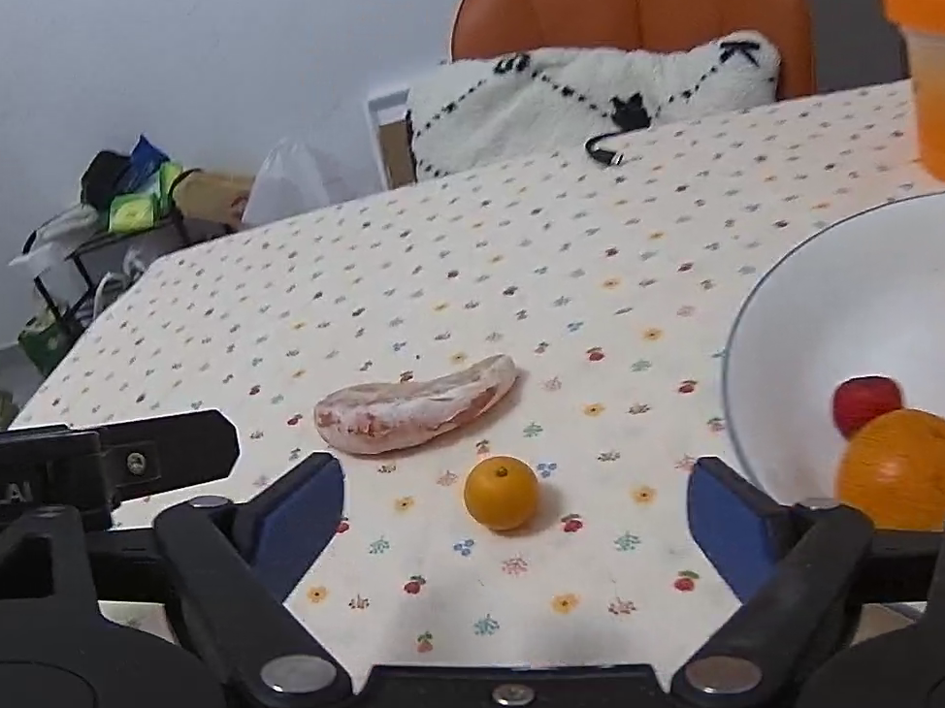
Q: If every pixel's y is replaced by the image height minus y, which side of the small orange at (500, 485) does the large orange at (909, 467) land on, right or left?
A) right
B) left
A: A
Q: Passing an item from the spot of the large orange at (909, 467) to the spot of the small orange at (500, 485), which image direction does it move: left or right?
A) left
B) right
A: A
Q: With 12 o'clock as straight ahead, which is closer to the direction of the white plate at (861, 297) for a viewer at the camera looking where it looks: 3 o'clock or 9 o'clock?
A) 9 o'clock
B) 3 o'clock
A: B
